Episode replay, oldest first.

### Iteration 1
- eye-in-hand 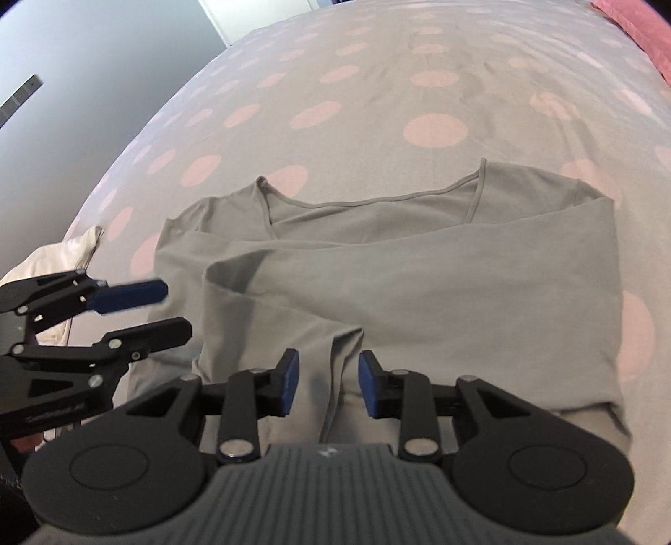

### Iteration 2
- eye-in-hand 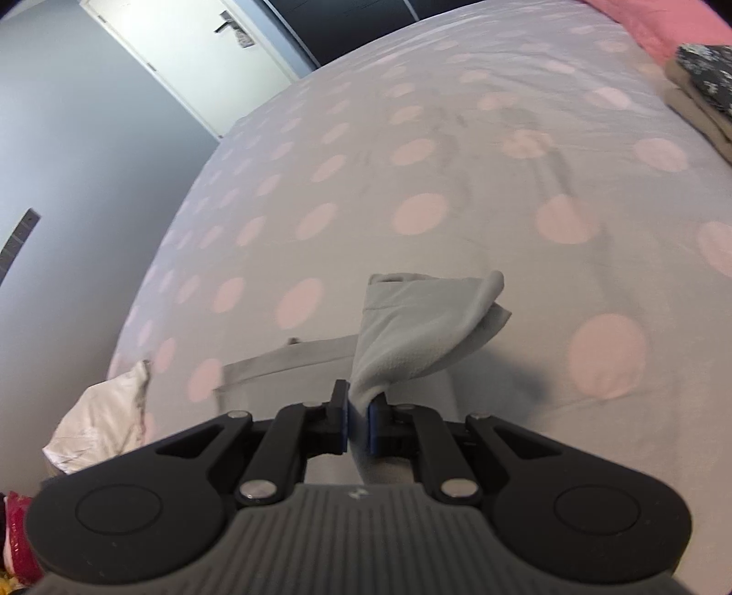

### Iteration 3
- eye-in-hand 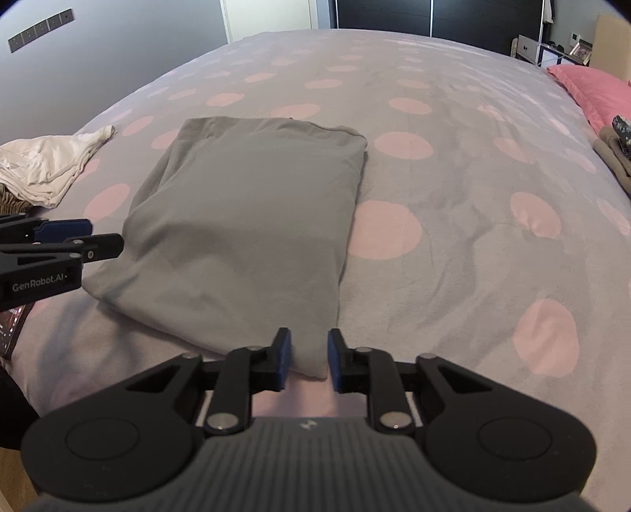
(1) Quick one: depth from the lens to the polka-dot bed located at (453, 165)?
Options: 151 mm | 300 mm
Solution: 300 mm
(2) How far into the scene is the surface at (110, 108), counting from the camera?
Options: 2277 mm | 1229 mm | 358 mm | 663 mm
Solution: 663 mm
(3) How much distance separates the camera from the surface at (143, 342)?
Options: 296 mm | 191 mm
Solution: 191 mm
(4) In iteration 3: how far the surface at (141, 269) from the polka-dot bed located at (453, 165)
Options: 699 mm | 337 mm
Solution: 337 mm
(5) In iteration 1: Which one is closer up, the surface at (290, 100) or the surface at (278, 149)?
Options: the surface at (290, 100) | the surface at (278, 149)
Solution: the surface at (278, 149)
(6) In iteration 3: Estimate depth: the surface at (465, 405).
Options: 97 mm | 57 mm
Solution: 57 mm
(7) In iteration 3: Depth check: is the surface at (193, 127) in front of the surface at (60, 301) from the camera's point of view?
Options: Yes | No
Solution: No
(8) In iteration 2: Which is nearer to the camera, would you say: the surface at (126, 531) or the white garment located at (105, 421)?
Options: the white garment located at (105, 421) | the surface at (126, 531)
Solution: the surface at (126, 531)
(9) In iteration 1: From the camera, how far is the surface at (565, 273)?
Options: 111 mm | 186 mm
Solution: 186 mm
